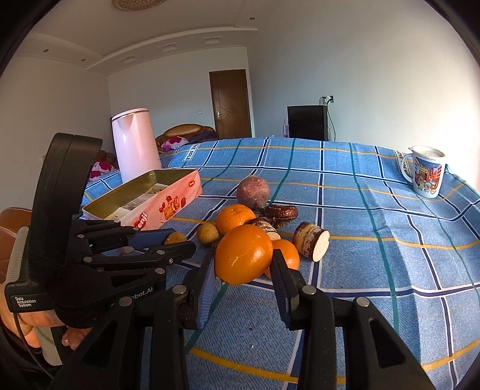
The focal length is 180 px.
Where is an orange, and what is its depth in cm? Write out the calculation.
Location: (244, 252)
Edge pixels: (219, 278), (265, 232)
Size in pixels = sqrt((265 - 219)**2 + (278 - 232)**2) = 65 px
Real size ~ 3.9 cm
Depth = focal length * real size / size in pixels = 180 * 3.9 / 65 = 10.8 cm
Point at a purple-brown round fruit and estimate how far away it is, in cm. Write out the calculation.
Location: (254, 190)
Edge pixels: (238, 185), (268, 199)
Size in pixels = sqrt((268 - 238)**2 + (199 - 185)**2) = 33 px
Real size ~ 4.7 cm
Depth = focal length * real size / size in pixels = 180 * 4.7 / 33 = 25.6 cm
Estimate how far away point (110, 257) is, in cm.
10.1
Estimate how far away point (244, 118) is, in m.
4.171
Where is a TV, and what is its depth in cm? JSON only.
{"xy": [307, 121], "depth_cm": 163.7}
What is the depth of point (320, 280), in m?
0.147
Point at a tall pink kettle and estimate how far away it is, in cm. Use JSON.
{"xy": [135, 145], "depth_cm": 42.7}
